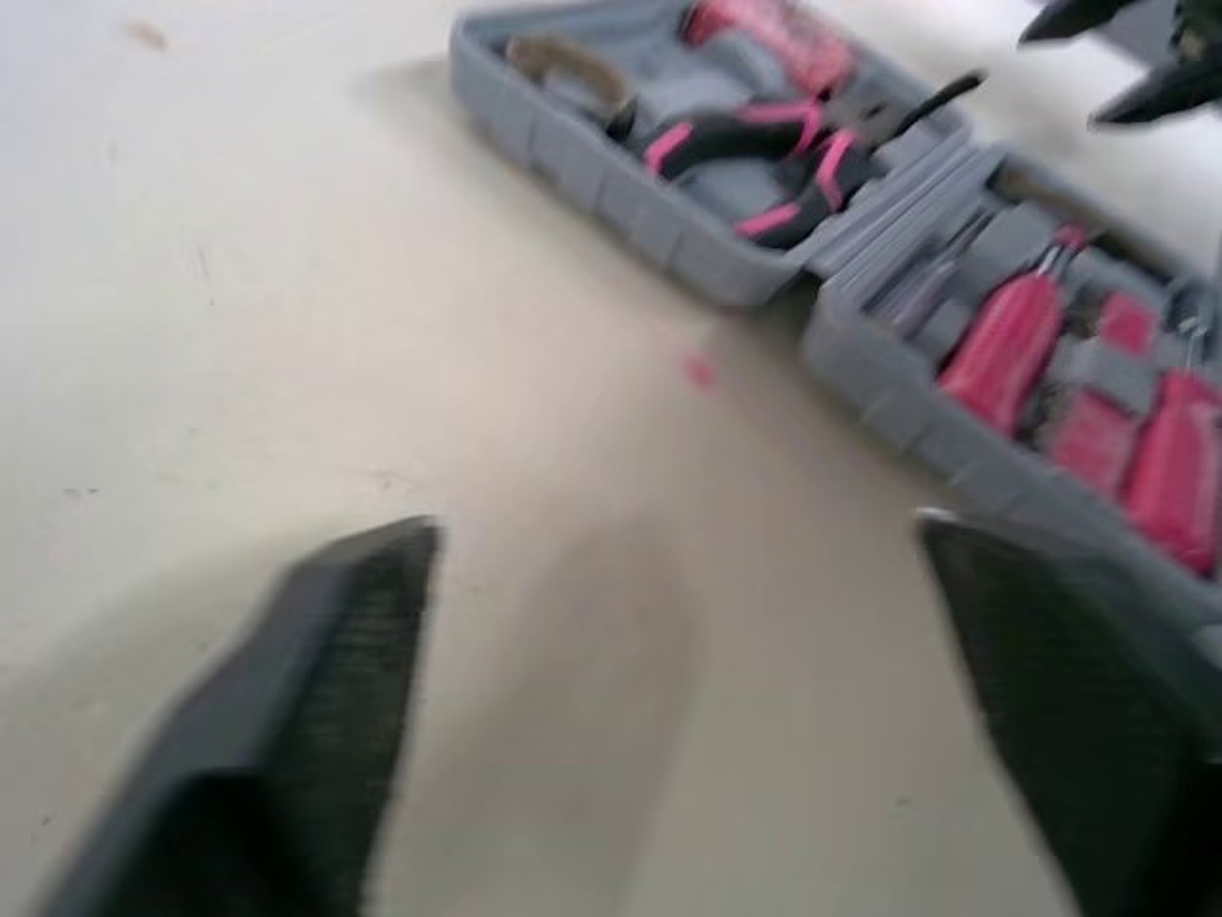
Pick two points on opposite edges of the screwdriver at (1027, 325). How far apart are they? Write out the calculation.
True span ≈ 2.4 cm
Edge pixels: (983, 305), (1054, 337)
Span in pixels = sqrt((1054 - 983)^2 + (337 - 305)^2) = 78 px
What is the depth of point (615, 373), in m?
0.173
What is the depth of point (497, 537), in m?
0.136
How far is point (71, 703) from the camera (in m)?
0.099
